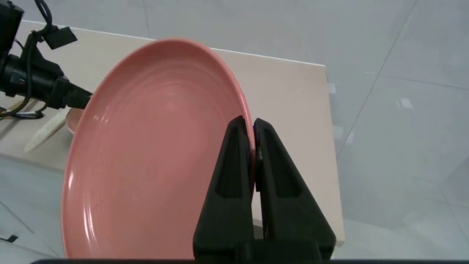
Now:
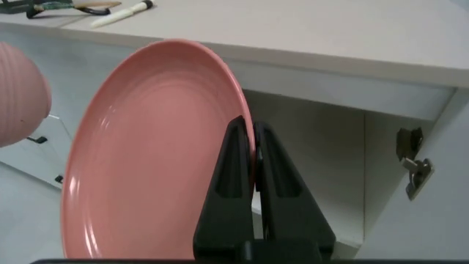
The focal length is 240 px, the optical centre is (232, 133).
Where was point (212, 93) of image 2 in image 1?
moved
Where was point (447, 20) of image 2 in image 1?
[311, 146]
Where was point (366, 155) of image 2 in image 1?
hidden
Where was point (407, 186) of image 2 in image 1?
out of view
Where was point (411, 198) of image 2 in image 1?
out of view
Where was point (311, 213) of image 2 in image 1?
on the gripper
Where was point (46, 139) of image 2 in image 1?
out of view
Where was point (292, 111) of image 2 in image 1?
hidden
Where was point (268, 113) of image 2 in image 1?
hidden
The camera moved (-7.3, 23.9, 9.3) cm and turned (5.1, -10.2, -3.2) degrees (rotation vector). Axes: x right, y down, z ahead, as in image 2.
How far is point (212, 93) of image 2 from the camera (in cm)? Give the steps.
Match in image 1: it moved, so can't triangulate
Depth by eye ≈ 14.5 cm
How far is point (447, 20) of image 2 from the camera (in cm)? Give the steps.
Match in image 1: (311, 146)
Lens distortion: small
Without the rotation = (311, 146) rotated by (-5.1, 10.2, 3.2) degrees = (361, 176)
Shift in y = 176 - 20 = 156 px
Pixels from centre = 176 - 133 = 43 px
Depth = (focal length × move down - pixels from centre × move ahead) / shift = (240 × 23.9 - 43 × 9.3) / 156 = (5736 - 399.9) / 156 = 5336.1 / 156 = 34.2 cm
